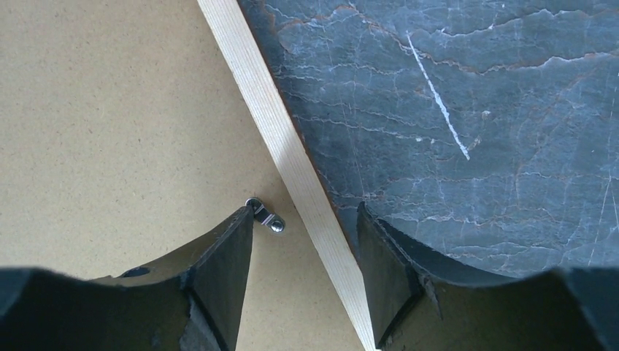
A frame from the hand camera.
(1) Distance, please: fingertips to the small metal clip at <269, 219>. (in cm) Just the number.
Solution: 2.1
